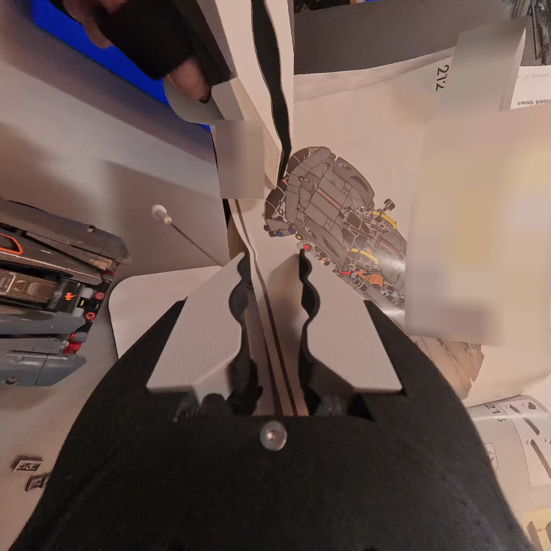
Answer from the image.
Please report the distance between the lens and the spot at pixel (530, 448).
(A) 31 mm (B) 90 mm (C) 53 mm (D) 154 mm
D
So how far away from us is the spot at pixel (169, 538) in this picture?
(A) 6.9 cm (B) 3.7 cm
B
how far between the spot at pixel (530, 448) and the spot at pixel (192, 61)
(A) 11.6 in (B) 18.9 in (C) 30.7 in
A
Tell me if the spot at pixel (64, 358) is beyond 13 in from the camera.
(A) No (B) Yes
A
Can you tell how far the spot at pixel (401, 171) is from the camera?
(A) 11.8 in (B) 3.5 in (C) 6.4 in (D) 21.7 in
C
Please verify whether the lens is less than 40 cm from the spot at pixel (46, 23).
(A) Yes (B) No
A
